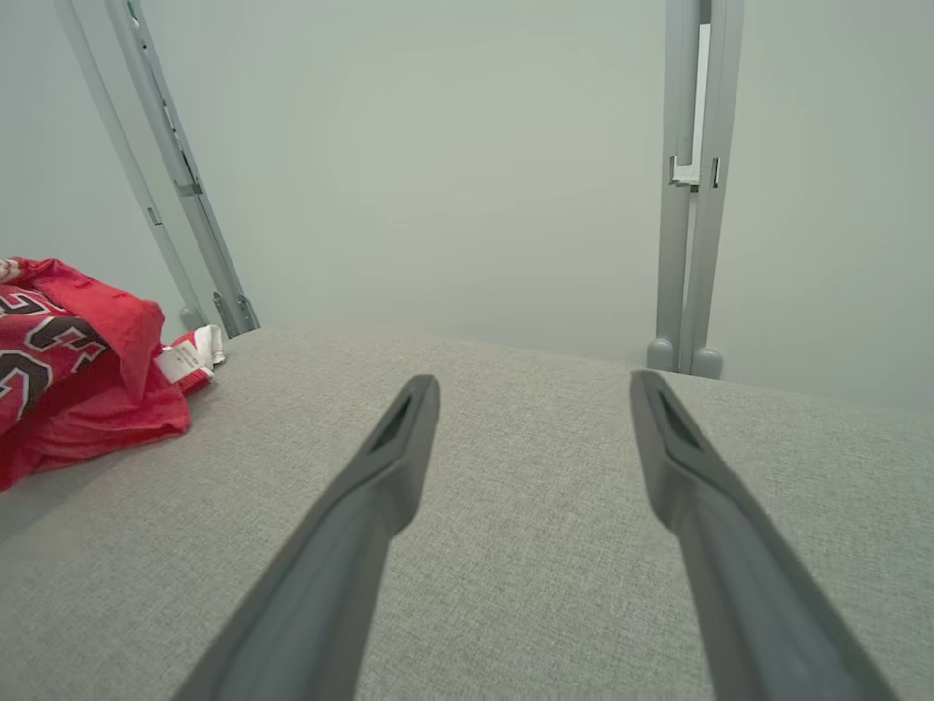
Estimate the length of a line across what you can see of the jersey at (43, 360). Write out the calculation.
True size ≈ 17.4 cm
Endpoints: (43, 259), (43, 470)
Size in the image = 470 − 259 = 211 px
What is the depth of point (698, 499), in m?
0.076
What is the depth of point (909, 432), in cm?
32.8
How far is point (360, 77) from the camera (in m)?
0.761
